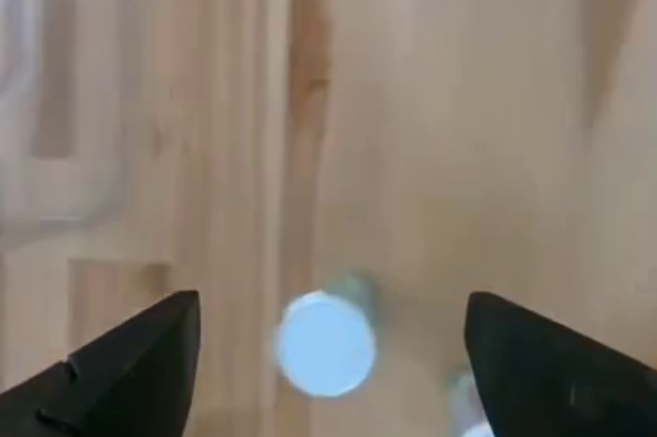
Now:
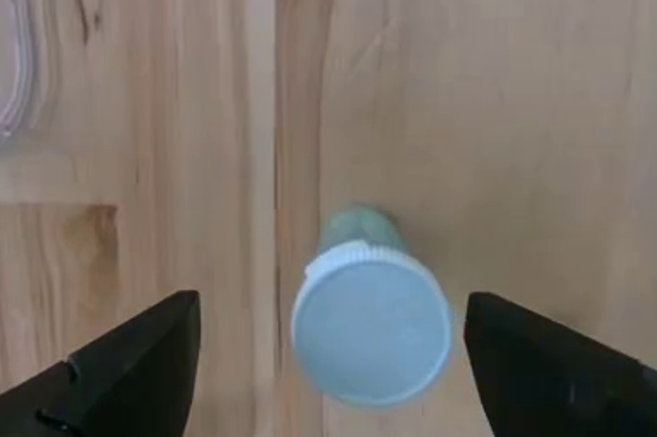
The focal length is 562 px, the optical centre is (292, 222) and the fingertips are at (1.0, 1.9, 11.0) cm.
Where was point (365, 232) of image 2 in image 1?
[343, 290]
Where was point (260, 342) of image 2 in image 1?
[265, 372]
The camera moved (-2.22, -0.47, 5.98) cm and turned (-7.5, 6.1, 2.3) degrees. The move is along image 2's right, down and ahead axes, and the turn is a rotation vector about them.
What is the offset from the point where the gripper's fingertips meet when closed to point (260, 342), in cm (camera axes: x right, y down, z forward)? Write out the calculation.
Same point in image 1: (265, 372)
Lens distortion: small
Without the rotation = (265, 372) rotated by (7.5, -6.1, -2.3) degrees = (210, 299)
Parallax in x = 210 − 260 = -50 px
Pixels from centre = 210 − 292 = -82 px
Depth = (focal length × move right − pixels from centre × move ahead) / parallax = (562 × (-2.22) − (-82) × 5.98) / (-50) = (-1247.64 − (-490.36)) / (-50) = -757.28 / (-50) = 15.1 cm
Right of the camera = (x − centre x) × depth / focal length = (260 − 292) × 15.1 / 562 = -0.9 cm
Down from the camera = (y − centre y) × depth / focal length = (342 − 222) × 15.1 / 562 = 3.2 cm
Offset = (right, down, depth) − fingertips = (-0.9, 3.2, 15.1) − (1.0, 1.9, 11.0) = (-1.9, 1.3, 4.1) cm
Between the fingers? no
